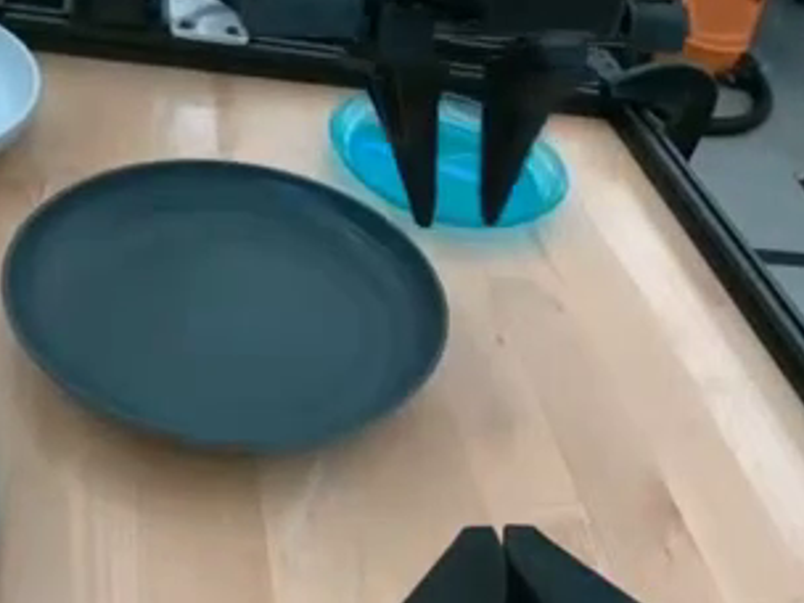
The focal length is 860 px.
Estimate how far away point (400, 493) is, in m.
0.355
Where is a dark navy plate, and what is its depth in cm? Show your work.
Pixel: (223, 289)
Edges: (1, 278), (444, 333)
Size in the image = √((444 - 1)² + (333 - 278)²) = 446 px
Physical size ≈ 19.1 cm
Depth = focal length · physical size / size in the image = 860 · 19.1 / 446 = 36.8 cm
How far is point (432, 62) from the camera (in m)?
0.322
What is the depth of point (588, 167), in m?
0.599
